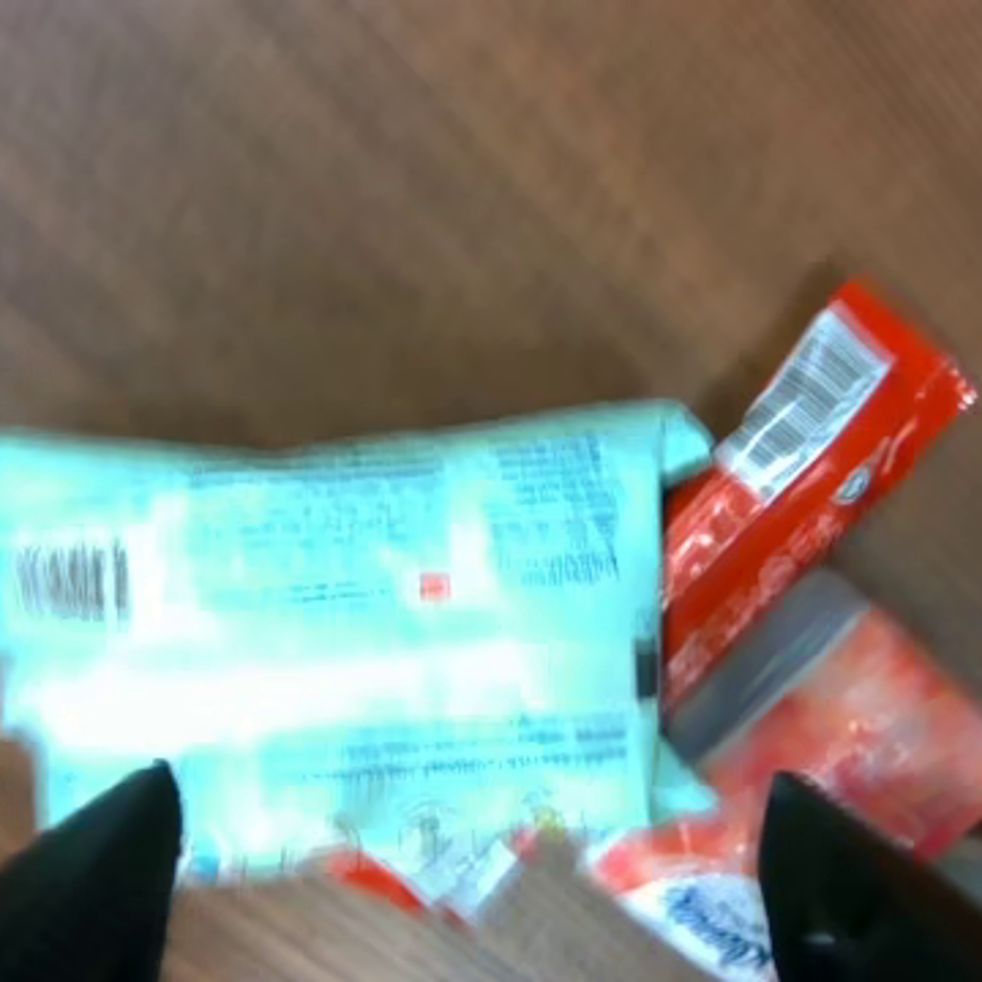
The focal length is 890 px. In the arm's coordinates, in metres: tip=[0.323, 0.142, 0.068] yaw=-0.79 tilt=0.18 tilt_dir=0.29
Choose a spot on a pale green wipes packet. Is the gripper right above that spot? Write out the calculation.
Pale green wipes packet: at (342, 623)
Going straight down, the gripper lands at: (445, 649)
Error right in the image ≈ -0.016 m
Error up in the image ≈ 0.004 m
Image right, in the arm's axes = (cos(yaw), sin(yaw)) = (cos(-0.79), sin(-0.79)) = (0.704, -0.710)
Image up, in the arm's axes = (-sin(yaw), cos(yaw)) = (0.710, 0.704)
Move = error right × image right + error up × image up = -0.016 × (0.704, -0.710) + 0.004 × (0.710, 0.704) = (-0.008, 0.014) m
Goal = tip + move = (0.323, 0.142) + (-0.008, 0.014) = (0.315, 0.156) m
Length of the move = √((-0.008)² + 0.014²) = 0.016 m
Lined up (within 0.02 m)? 0.016 < 0.02, so yes
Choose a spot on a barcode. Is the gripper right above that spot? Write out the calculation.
Barcode: at (833, 372)
Going straight down, the gripper lands at: (445, 649)
Error right in the image ≈ 0.069 m
Error up in the image ≈ 0.039 m
Image right, in the arm's axes = (cos(yaw), sin(yaw)) = (cos(-0.79), sin(-0.79)) = (0.704, -0.710)
Image up, in the arm's axes = (-sin(yaw), cos(yaw)) = (0.710, 0.704)
Move = error right × image right + error up × image up = 0.069 × (0.704, -0.710) + 0.039 × (0.710, 0.704) = (0.076, -0.022) m
Goal = tip + move = (0.323, 0.142) + (0.076, -0.022) = (0.399, 0.120) m
Length of the move = √(0.076² + (-0.022)²) = 0.079 m
Lined up (within 0.02 m)? 0.079 ≥ 0.02, so no
